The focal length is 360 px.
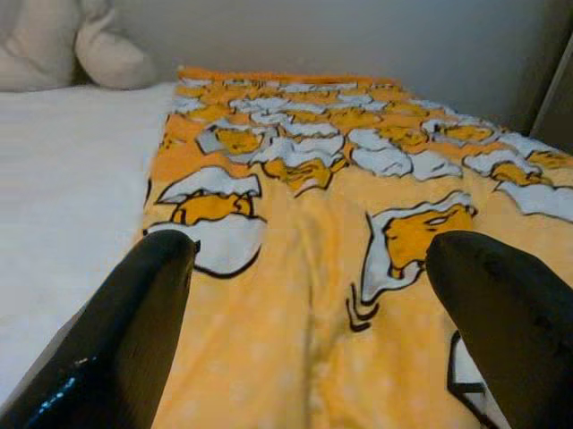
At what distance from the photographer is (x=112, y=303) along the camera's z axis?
0.210 ft

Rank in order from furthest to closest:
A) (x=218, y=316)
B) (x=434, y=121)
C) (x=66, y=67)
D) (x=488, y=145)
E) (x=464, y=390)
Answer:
(x=66, y=67) → (x=434, y=121) → (x=488, y=145) → (x=218, y=316) → (x=464, y=390)

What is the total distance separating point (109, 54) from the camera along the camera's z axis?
102.9cm

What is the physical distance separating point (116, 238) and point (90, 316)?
37.7 centimetres

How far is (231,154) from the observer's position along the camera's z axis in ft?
2.00

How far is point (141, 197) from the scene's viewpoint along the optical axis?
489 mm

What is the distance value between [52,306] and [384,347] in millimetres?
283

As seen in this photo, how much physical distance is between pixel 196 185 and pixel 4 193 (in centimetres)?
25.8

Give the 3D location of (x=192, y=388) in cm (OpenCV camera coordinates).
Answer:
(-6.3, 11.8, 24.1)

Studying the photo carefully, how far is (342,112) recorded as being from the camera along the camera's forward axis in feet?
3.06

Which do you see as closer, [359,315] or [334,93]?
[359,315]

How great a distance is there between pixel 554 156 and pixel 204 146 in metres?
0.66

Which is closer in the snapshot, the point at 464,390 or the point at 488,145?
the point at 464,390

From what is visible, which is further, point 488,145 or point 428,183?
point 488,145

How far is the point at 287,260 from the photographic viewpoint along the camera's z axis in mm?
343

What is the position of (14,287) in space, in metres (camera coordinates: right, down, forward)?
(-0.250, 0.070, 0.332)

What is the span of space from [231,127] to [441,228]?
48.1 centimetres

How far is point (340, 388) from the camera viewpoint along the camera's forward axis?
0.26 metres

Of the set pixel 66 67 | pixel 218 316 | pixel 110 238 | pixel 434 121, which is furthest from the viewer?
pixel 66 67

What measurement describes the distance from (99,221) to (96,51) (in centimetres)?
81.5

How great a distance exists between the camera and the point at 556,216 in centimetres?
46.4

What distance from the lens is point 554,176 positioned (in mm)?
590

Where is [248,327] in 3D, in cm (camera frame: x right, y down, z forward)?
(-3.0, 9.0, 28.0)
